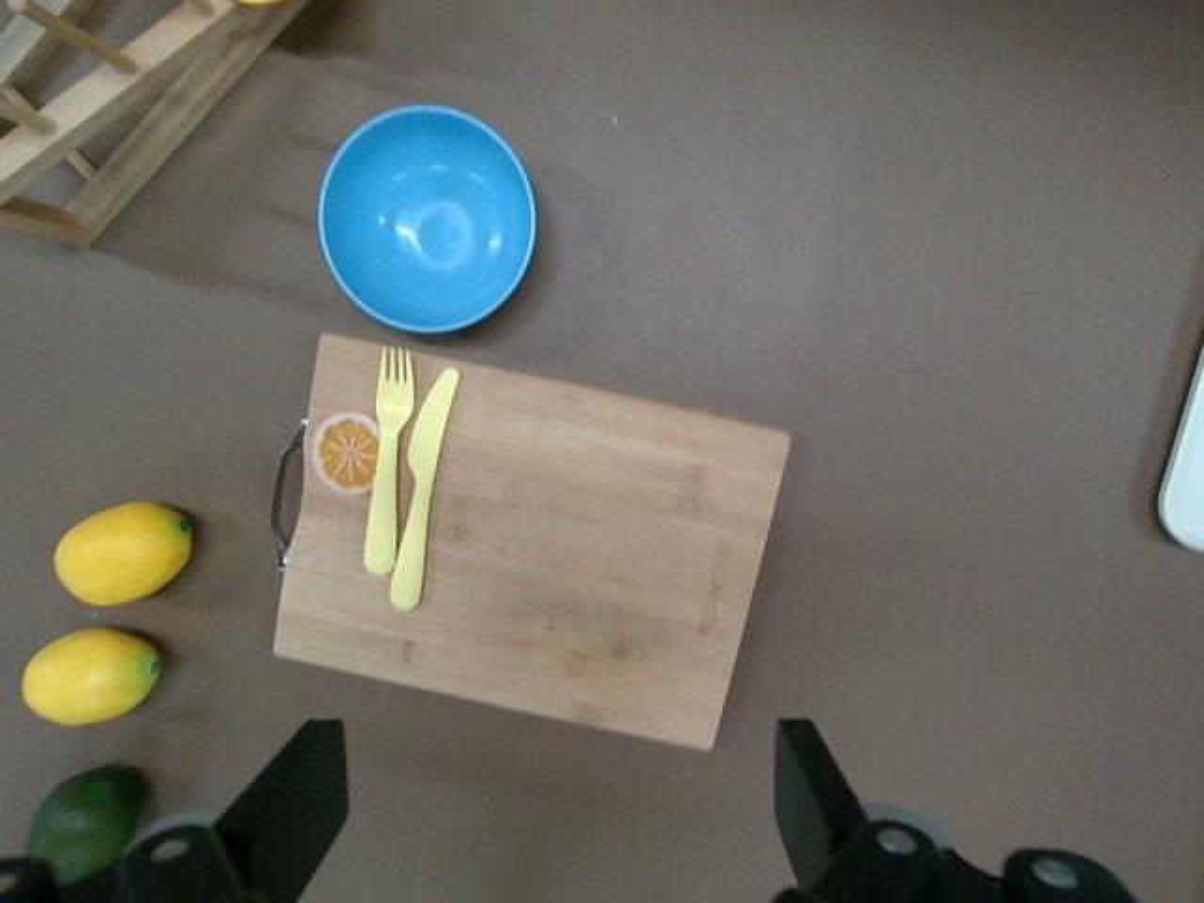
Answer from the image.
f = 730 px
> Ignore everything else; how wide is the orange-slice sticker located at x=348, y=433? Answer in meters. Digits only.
0.046
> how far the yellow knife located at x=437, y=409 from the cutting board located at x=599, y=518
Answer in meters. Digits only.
0.135
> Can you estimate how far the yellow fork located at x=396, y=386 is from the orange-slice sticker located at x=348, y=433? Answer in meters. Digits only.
0.048
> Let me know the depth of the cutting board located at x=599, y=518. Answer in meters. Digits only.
0.512
